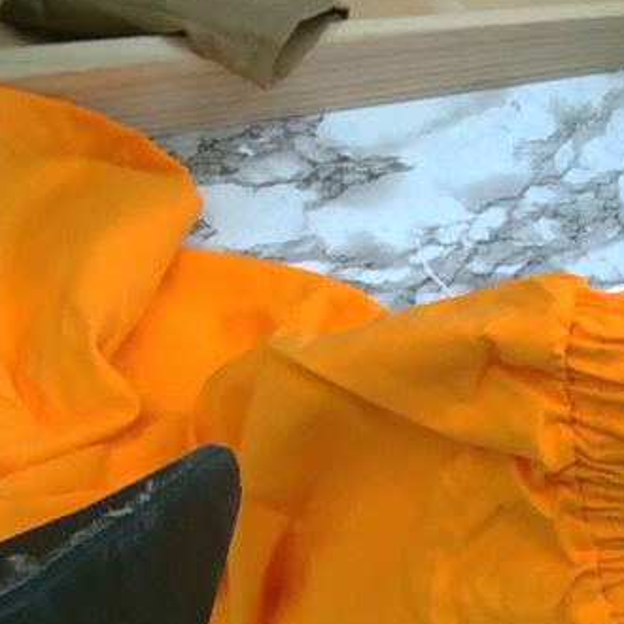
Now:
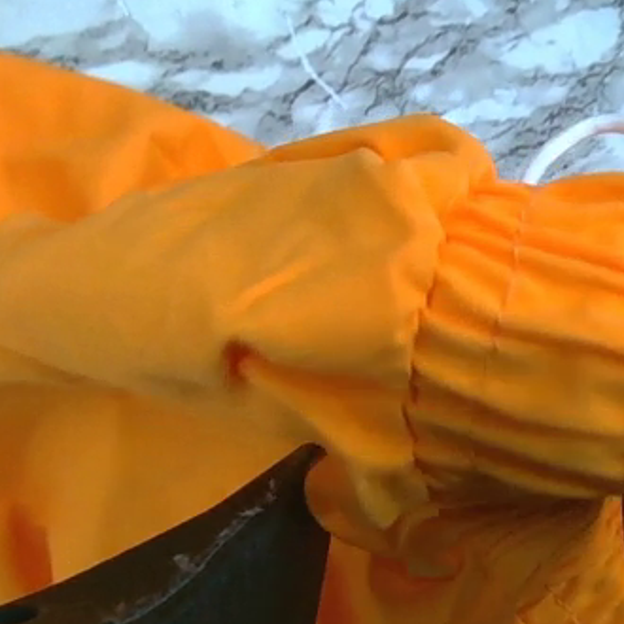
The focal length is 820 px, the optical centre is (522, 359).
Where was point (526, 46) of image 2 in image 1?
[584, 261]
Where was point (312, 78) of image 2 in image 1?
[430, 276]
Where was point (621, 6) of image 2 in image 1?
out of view
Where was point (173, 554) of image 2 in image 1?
on the gripper
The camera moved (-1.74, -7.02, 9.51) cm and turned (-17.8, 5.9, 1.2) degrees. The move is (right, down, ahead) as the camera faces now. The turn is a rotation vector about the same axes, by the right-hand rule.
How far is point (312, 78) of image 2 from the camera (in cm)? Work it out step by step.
Same point in image 1: (430, 276)
Lens distortion: small
With the camera's turn undone = (430, 276) rotated by (17.8, -5.9, -1.2) degrees = (326, 0)
Shift in y = 0 − 78 = -78 px
Pixels from centre = 0 − 359 = -359 px
Depth = (focal length × move down − pixels from centre × move ahead) ÷ shift = (820 × (-7.02) − (-359) × 9.51) ÷ (-78) = (-5756.4 − (-3414.09)) ÷ (-78) = -2342.31 ÷ (-78) = 30.0 cm
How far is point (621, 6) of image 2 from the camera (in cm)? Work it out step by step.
Same point in image 1: out of view, so can't triangulate
Depth ≈ 39.3 cm
